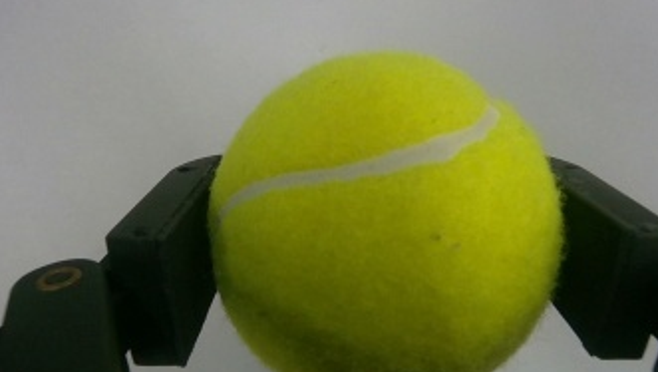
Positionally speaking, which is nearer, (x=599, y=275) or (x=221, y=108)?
(x=599, y=275)

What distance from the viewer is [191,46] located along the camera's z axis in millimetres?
218

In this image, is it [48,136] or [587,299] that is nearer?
[587,299]

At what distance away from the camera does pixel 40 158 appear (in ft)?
0.72

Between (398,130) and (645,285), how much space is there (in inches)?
1.96

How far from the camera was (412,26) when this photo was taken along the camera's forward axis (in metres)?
0.21

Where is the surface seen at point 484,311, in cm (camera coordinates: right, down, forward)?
(2.4, 2.0, 6.6)

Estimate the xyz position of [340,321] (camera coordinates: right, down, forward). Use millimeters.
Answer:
(2, 21, 67)

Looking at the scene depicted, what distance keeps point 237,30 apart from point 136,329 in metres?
0.17

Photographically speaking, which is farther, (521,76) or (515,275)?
(521,76)

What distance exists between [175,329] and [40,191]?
0.19m

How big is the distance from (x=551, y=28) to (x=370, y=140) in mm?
182

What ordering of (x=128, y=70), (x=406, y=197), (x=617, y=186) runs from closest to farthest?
(x=406, y=197) < (x=617, y=186) < (x=128, y=70)

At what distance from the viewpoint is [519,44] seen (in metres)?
0.20

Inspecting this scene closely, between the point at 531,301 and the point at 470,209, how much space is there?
2.1 centimetres

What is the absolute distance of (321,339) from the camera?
69 mm

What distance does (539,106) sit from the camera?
20.2cm

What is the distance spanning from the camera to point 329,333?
68 mm

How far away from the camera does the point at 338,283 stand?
0.07 metres

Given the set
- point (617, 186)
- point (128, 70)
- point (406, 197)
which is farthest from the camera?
point (128, 70)

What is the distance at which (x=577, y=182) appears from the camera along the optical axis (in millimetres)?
88

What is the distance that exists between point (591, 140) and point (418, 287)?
178 millimetres

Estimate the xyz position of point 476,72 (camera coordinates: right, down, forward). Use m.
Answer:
(0.071, -0.054, 0.206)
